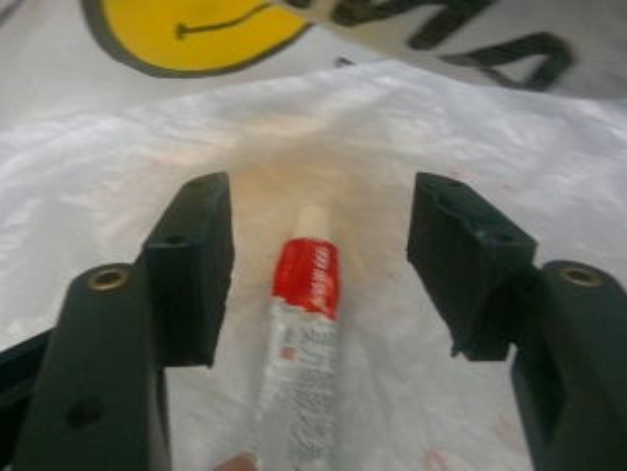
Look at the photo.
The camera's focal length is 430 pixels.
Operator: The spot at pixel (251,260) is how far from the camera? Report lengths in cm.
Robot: 16.4 centimeters.
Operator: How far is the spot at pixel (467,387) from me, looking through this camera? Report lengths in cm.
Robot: 14.7 centimeters.
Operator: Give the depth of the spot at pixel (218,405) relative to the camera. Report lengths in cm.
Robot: 13.1 centimeters.
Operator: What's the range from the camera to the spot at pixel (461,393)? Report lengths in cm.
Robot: 14.5 centimeters.
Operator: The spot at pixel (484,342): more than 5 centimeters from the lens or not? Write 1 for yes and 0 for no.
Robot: 1
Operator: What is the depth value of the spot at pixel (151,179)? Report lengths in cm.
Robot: 18.1 centimeters.
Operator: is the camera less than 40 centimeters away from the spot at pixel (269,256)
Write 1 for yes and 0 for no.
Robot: 1
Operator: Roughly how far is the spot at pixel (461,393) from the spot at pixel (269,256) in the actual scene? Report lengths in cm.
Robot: 8.4 centimeters.
